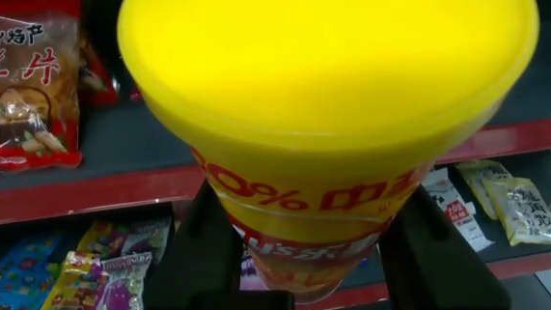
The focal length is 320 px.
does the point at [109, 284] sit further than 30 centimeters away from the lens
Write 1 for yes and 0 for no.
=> 1
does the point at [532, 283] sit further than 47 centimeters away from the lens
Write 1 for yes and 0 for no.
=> 1
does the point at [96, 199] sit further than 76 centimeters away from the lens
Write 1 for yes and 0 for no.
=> 0
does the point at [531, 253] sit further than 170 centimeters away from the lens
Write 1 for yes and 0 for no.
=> 0
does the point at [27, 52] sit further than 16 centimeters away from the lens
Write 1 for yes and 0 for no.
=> 1
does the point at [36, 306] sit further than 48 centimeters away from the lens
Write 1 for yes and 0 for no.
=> 1
